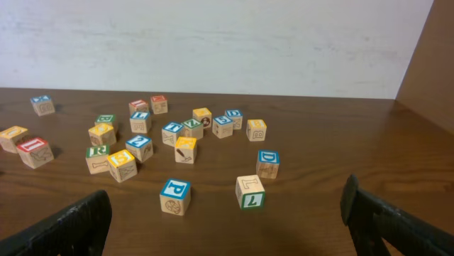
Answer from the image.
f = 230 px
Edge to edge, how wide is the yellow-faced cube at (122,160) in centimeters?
approx. 3.6 cm
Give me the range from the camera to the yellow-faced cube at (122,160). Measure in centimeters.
approx. 32.1 cm
